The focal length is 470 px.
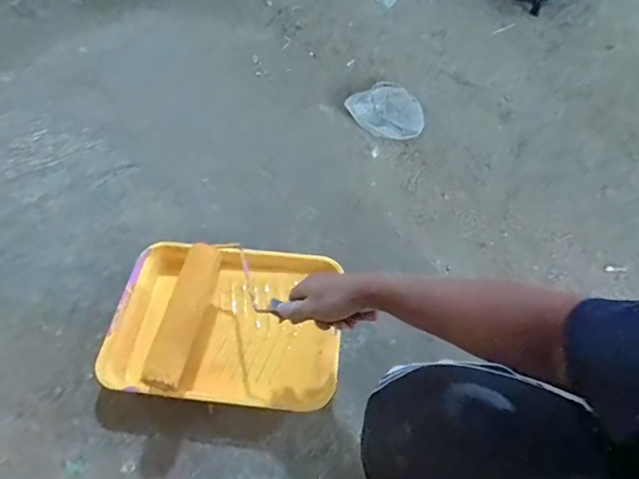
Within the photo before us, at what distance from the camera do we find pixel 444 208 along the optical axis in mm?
1114

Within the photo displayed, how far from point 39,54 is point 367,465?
161.0cm

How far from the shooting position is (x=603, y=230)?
3.562ft

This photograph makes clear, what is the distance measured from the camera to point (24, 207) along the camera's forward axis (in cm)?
107.0

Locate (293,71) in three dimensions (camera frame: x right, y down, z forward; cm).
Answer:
(-7.7, -50.5, 141.6)

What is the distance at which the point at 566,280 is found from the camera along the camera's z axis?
3.309ft

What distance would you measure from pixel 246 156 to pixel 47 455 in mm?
731

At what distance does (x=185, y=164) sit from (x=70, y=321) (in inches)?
18.53

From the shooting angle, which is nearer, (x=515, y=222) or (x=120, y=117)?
(x=515, y=222)

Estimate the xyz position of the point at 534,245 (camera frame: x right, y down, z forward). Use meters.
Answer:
(0.479, 0.014, 1.046)

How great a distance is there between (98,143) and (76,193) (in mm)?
171

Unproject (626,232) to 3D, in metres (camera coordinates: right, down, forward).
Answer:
(0.715, -0.017, 1.096)

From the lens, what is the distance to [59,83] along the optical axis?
1.364 meters

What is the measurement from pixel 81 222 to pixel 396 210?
2.289 feet

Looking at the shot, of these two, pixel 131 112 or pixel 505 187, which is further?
pixel 131 112

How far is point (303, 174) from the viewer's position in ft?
3.637

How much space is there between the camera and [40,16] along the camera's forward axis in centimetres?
153.5

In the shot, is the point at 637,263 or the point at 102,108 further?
the point at 102,108

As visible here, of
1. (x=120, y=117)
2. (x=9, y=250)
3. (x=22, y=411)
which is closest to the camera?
(x=22, y=411)

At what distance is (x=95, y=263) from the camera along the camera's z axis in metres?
0.942

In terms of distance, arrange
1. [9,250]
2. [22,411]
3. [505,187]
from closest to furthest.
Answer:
[22,411] < [9,250] < [505,187]

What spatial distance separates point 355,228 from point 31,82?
1.092 metres

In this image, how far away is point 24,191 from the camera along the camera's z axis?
3.619 feet
